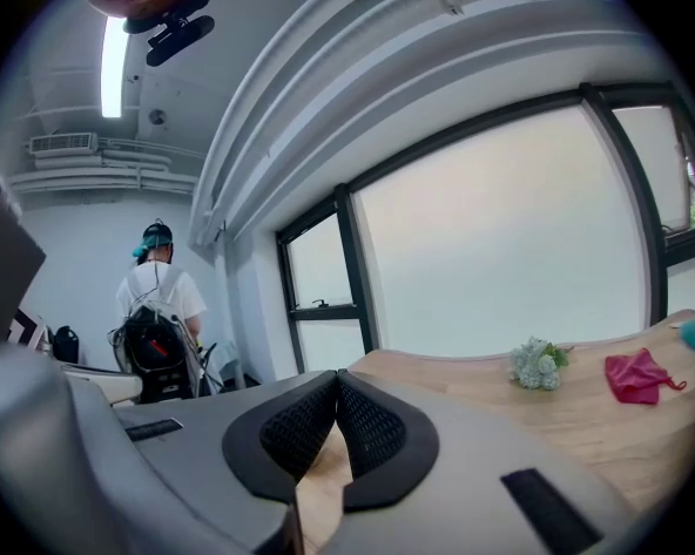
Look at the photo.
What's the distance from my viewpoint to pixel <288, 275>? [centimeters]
About 172.1 centimeters.
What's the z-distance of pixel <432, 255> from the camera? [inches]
About 36.5 inches.
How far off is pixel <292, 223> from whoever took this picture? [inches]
About 63.0 inches.
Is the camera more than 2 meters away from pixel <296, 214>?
No.
